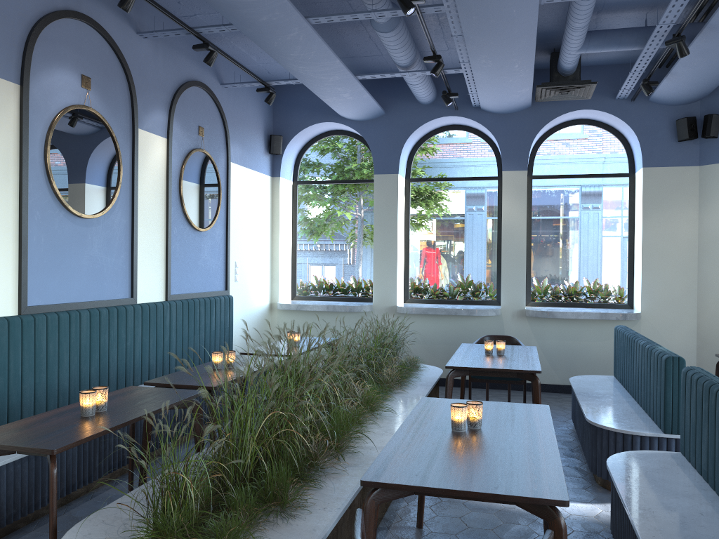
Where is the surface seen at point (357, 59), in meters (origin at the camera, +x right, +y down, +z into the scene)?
(-0.02, -2.44, 7.23)

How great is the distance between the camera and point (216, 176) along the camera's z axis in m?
6.81

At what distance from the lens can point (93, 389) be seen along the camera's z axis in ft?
10.2

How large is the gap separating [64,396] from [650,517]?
12.5 feet

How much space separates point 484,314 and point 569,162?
90.2 inches

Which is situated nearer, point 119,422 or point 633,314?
point 119,422

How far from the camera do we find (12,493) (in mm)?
3392

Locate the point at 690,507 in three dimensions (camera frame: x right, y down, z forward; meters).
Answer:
(1.47, 1.06, 2.77)

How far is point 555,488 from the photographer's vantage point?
6.97ft

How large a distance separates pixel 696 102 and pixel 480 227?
2842 millimetres

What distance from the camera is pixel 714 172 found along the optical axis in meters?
6.94

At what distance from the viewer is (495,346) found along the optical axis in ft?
19.3

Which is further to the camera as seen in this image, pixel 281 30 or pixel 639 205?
pixel 639 205

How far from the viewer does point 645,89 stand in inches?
249

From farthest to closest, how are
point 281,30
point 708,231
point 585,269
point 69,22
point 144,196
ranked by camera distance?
point 585,269, point 708,231, point 144,196, point 281,30, point 69,22

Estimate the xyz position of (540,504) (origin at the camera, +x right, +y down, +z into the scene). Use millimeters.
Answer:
(589, 765, 2028)

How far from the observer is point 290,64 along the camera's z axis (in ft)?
19.2

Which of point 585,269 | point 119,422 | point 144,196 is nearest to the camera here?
point 119,422

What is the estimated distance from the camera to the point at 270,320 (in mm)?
8379

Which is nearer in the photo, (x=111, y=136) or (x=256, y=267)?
(x=111, y=136)

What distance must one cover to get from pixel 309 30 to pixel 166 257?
2442 mm

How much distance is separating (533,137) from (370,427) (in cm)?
504

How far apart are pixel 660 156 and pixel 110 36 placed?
592 cm
